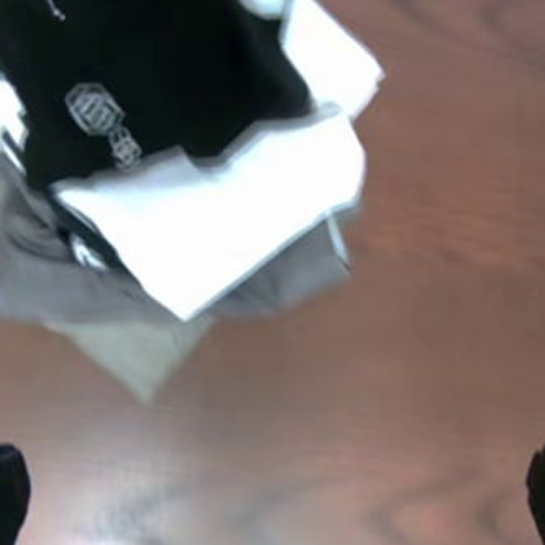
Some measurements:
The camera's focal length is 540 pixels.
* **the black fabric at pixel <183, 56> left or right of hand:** left
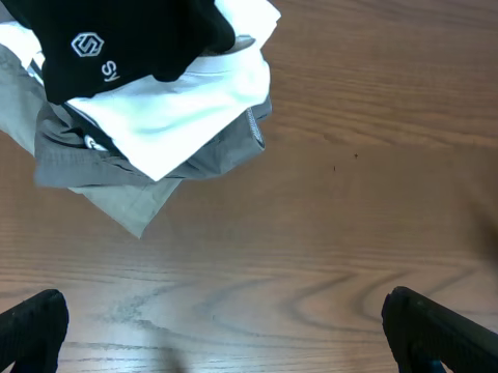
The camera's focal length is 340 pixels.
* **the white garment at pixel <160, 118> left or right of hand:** left
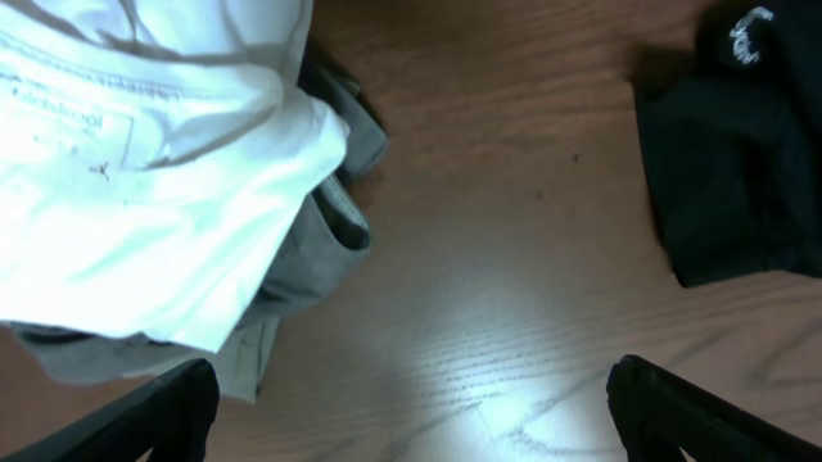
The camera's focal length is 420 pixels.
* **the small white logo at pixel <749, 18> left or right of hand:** right
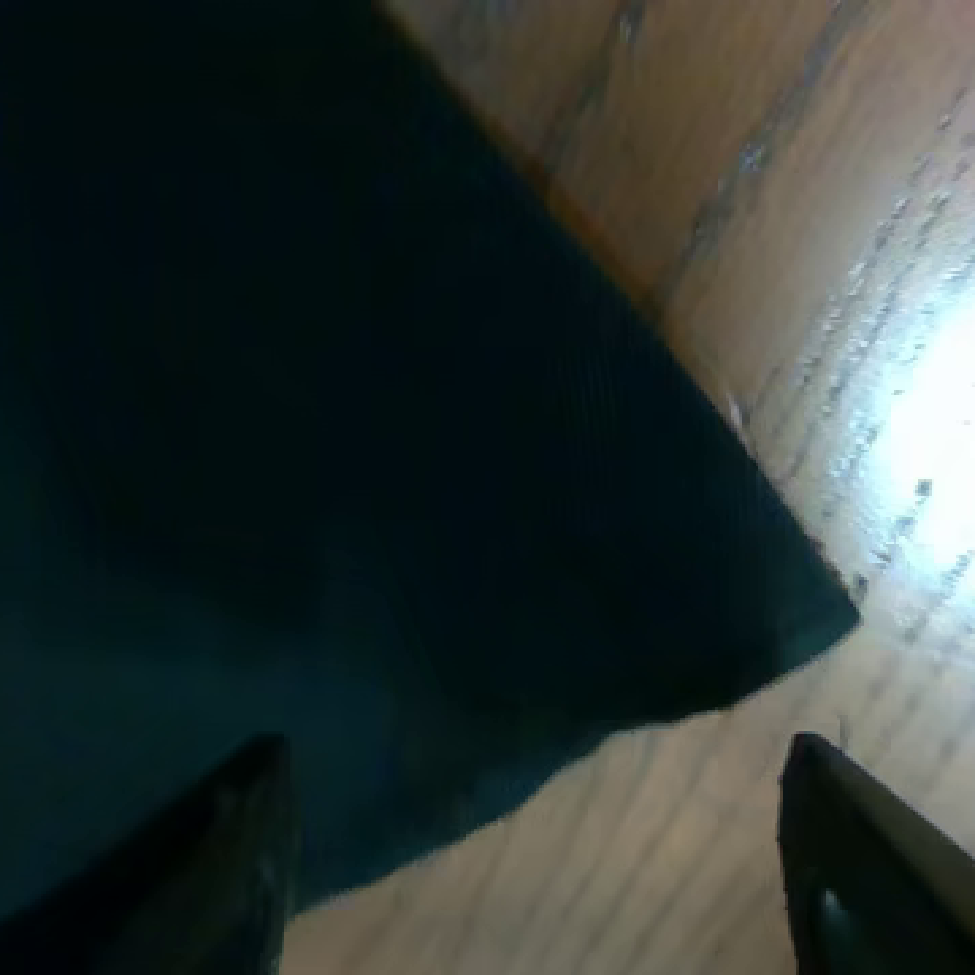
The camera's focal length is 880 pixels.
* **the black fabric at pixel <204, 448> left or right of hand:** left
